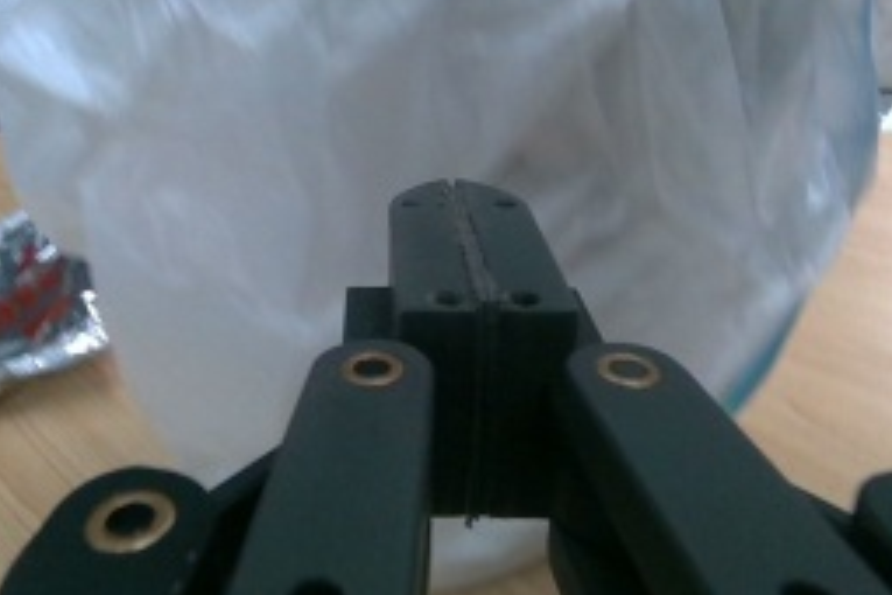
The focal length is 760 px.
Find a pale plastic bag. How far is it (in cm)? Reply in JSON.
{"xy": [620, 71], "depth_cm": 15.3}
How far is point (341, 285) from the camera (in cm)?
16.6
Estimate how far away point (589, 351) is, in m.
0.074
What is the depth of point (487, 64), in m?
0.144
